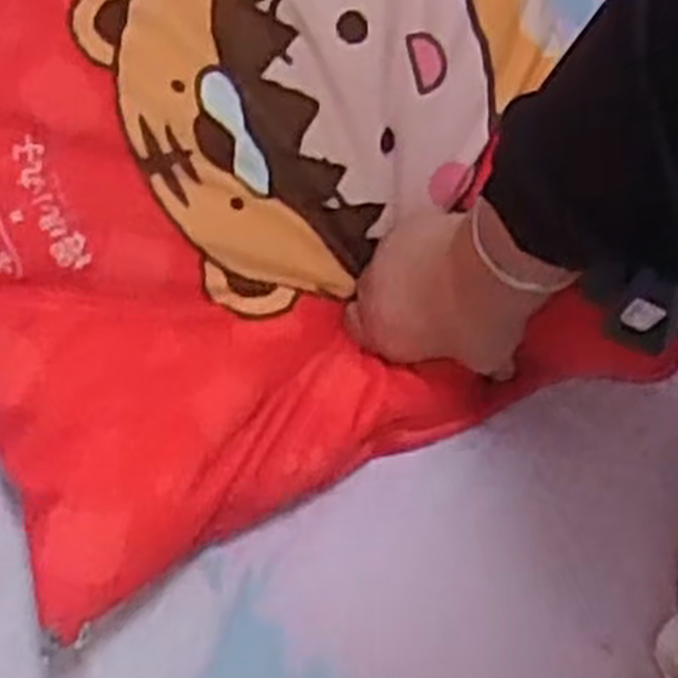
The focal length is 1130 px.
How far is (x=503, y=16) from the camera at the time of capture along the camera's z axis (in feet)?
2.061

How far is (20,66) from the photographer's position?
561mm

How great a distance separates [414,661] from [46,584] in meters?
0.207

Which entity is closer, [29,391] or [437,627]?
[29,391]

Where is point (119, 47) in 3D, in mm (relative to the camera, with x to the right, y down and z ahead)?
(-112, -148, 564)

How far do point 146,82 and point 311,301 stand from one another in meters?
0.148

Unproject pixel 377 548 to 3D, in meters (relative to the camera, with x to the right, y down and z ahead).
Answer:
(0.021, 0.114, 0.639)

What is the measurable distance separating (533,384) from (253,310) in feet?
0.559

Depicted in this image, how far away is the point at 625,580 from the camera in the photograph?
640mm

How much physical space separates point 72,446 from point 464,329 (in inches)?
8.20

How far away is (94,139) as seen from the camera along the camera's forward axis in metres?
0.573

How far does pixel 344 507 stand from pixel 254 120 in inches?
8.61

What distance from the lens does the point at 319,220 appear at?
620 mm

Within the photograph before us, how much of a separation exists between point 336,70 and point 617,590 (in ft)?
1.062

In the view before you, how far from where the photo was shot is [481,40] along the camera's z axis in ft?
2.011

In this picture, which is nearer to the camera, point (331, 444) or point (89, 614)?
point (89, 614)

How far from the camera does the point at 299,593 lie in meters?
0.633

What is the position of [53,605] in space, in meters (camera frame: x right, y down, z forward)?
(-0.135, 0.125, 0.550)

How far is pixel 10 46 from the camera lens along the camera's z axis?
0.556m

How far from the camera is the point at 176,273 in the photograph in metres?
0.587
